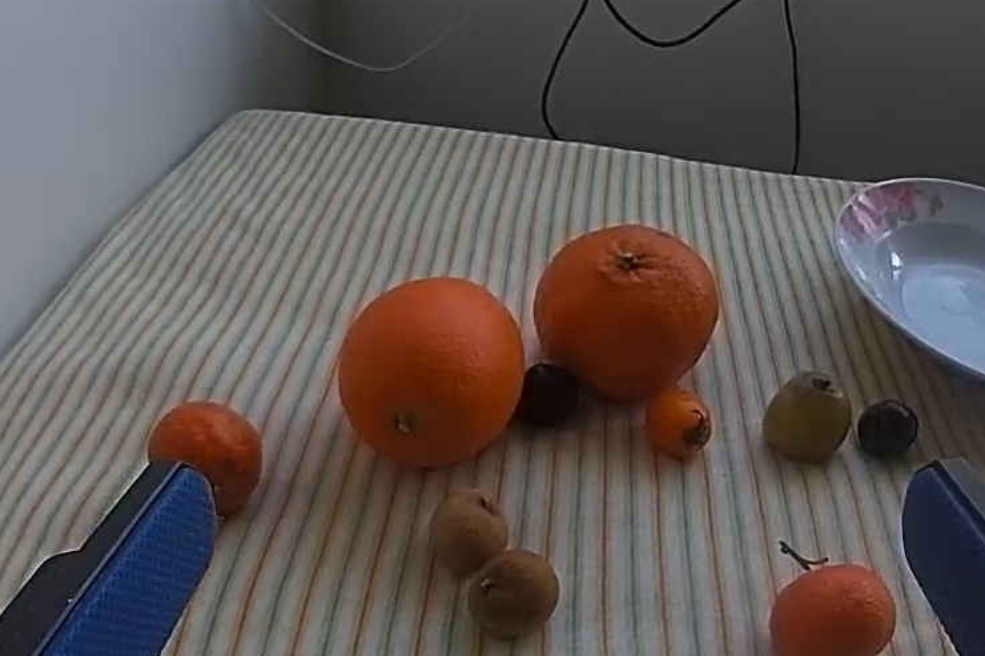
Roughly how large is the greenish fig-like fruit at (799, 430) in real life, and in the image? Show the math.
Actual size ~ 3.5 cm
Edge pixels: (780, 458), (834, 383)
Apparent size = sqrt((834 - 780)**2 + (458 - 383)**2) = 92 px
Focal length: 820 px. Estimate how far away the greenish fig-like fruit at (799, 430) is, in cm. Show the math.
Distance = focal length * actual size / apparent size = 820 * 3.5 / 92 = 31.2 cm
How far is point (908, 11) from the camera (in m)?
0.641
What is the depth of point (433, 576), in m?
0.244
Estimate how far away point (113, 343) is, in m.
0.315
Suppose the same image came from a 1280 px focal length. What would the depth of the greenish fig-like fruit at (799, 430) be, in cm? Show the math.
Distance = focal length * actual size / apparent size = 1280 * 3.5 / 92 = 48.7 cm
